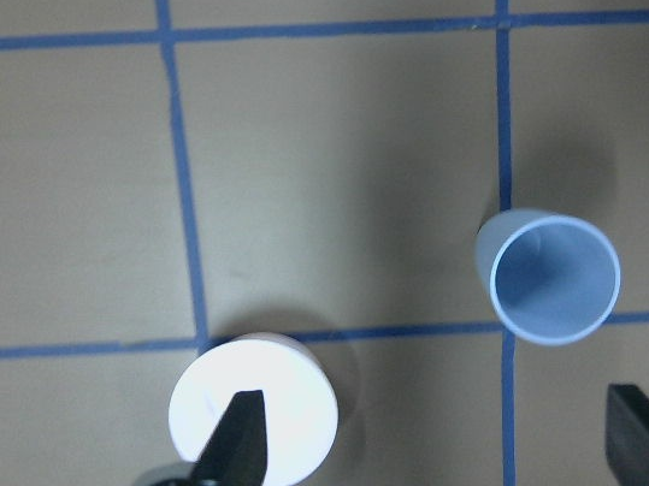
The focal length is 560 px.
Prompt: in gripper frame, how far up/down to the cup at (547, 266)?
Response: 0.026 m down.

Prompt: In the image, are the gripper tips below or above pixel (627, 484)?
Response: Above.

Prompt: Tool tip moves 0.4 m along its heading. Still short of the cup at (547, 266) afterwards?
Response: No.

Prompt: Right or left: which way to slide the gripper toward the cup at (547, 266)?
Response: right

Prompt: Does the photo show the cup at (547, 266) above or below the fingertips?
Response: Above.

